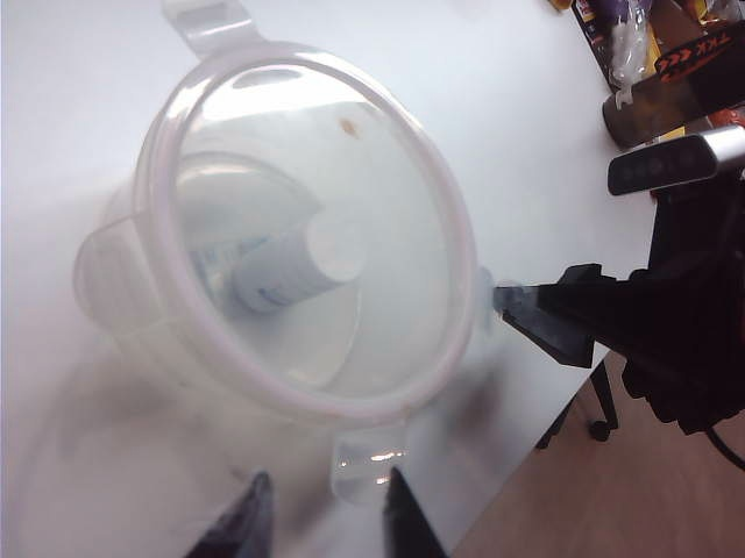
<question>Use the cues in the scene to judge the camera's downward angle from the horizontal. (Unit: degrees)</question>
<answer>46</answer>
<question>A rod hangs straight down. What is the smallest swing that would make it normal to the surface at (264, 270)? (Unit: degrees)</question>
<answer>84</answer>
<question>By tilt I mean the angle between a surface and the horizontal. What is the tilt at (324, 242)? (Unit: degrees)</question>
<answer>4</answer>
